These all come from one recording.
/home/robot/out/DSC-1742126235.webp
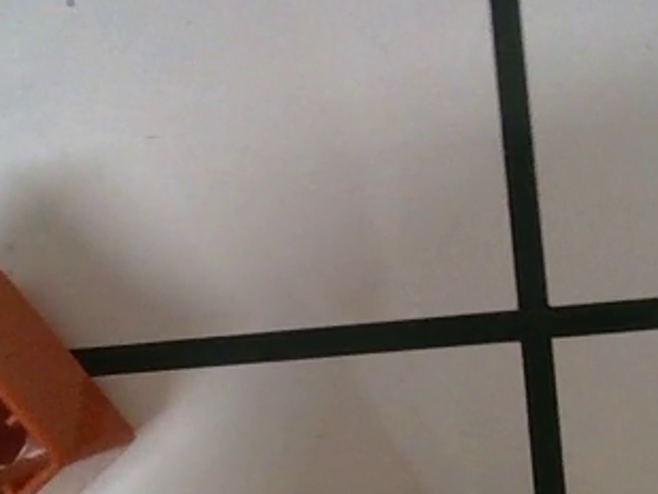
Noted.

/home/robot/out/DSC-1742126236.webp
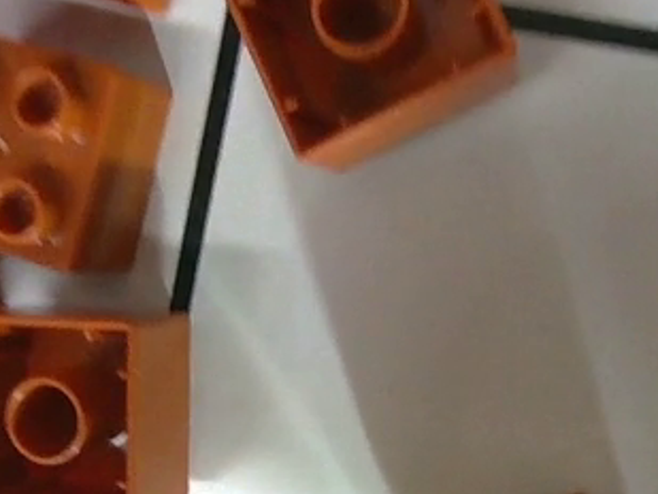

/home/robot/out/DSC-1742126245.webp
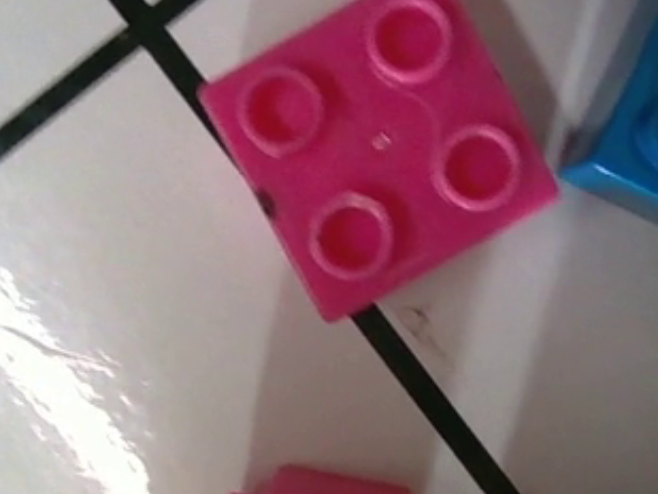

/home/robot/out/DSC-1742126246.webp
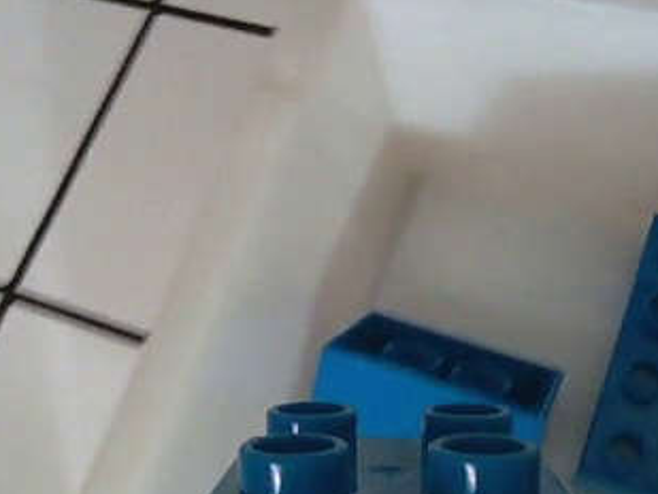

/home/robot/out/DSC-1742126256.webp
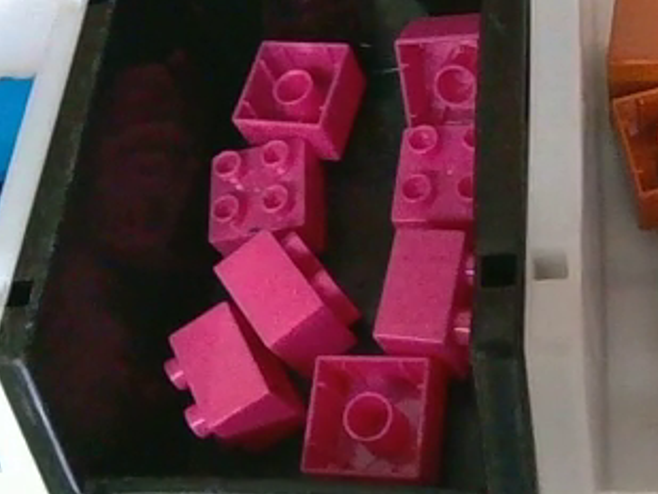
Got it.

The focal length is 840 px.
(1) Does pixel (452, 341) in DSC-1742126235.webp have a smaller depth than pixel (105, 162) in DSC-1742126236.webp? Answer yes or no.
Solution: Yes.
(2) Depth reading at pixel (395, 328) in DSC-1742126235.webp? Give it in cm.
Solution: Approx. 10.8 centimetres.
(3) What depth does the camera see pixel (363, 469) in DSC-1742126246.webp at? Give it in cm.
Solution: Approx. 8.1 centimetres.
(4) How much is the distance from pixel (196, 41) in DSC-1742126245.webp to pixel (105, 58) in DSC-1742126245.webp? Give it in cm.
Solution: Approx. 1.3 centimetres.
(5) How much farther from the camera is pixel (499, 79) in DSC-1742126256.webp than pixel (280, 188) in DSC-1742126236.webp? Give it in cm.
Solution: 4.1 centimetres.
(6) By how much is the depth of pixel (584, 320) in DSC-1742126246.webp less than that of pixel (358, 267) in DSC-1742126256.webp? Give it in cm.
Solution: 5.8 centimetres.
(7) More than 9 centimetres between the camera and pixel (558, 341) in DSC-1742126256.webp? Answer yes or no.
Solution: Yes.
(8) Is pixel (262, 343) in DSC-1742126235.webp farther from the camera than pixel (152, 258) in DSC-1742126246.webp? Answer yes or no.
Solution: No.
